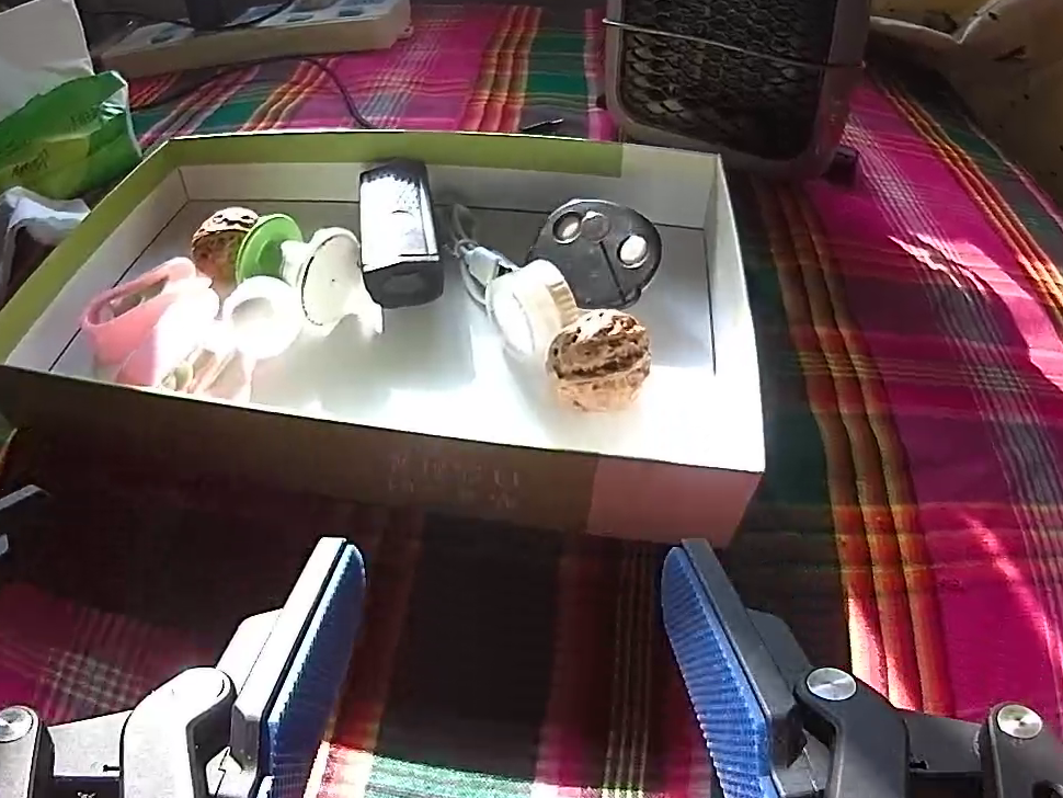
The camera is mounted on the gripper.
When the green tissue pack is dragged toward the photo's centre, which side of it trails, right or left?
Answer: Left.
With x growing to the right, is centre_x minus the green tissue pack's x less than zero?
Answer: No.
